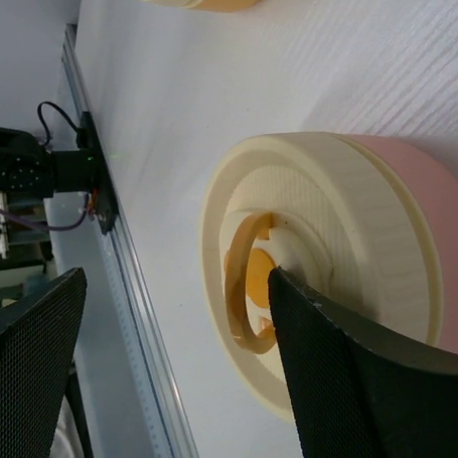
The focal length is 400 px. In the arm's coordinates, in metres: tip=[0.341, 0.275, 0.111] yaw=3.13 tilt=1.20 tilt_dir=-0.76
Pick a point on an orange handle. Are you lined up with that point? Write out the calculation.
Orange handle: pixel (257, 225)
Where the gripper would land, going straight down: (250, 261)
Error right in the image ≈ 0.012 m
Error up in the image ≈ 0.018 m
Image right, in the arm's axes = (cos(yaw), sin(yaw)) = (cos(3.13), sin(3.13)) = (-1.000, 0.012)
Image up, in the arm's axes = (-sin(yaw), cos(yaw)) = (-0.012, -1.000)
Move = error right × image right + error up × image up = 0.012 × (-1.000, 0.012) + 0.018 × (-0.012, -1.000) = (-0.012, -0.018) m
Target = tip + move = (0.341, 0.275) + (-0.012, -0.018) = (0.329, 0.257) m
Length of the move = √((-0.012)² + (-0.018)²) = 0.022 m
Lined up (within 0.02 m)? 0.022 ≥ 0.02, so no
